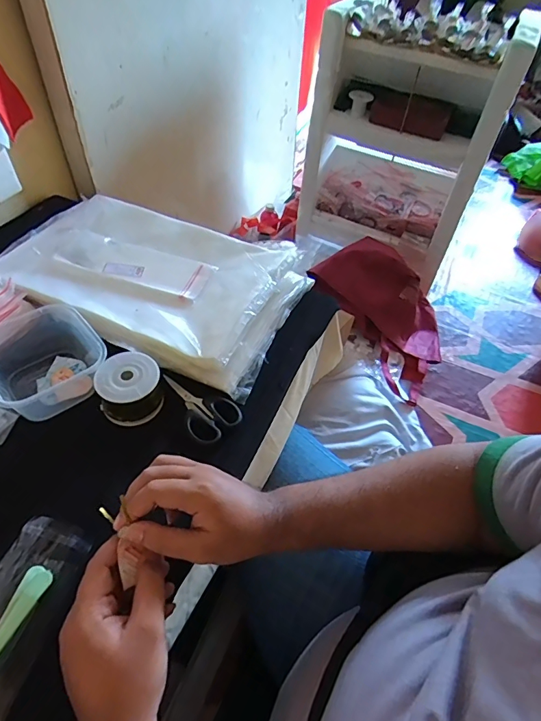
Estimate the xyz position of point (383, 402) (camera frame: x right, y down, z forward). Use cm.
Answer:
(29.2, 10.9, 111.8)

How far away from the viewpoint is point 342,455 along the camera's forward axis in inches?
40.48

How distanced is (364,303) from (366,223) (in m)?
0.316

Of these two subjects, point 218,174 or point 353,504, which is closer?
point 353,504

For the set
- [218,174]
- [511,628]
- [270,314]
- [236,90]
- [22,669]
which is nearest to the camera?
[511,628]

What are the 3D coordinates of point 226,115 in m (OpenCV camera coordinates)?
(-0.143, -0.794, 1.393)

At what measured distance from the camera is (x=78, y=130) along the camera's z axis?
28.85 inches

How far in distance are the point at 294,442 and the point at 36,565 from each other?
309 mm

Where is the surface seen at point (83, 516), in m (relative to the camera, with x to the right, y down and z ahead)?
(-0.224, 0.187, 0.533)

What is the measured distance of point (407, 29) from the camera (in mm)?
1026

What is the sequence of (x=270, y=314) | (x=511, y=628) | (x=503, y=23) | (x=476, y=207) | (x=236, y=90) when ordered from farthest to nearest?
(x=476, y=207) > (x=236, y=90) > (x=503, y=23) > (x=270, y=314) > (x=511, y=628)

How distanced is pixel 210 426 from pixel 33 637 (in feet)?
0.769

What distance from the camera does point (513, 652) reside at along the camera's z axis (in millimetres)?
240

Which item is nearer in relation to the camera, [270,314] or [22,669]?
[22,669]

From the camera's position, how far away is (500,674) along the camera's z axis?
0.779 feet

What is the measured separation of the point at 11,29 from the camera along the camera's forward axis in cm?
62.7

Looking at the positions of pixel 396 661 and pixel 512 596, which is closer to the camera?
pixel 512 596

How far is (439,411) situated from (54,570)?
105.6 centimetres

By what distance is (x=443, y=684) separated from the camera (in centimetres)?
26.9

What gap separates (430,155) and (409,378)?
654 millimetres

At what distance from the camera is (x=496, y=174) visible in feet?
7.601

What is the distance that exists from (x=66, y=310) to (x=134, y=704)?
38.0 centimetres

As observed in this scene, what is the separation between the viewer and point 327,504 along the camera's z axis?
15.39 inches
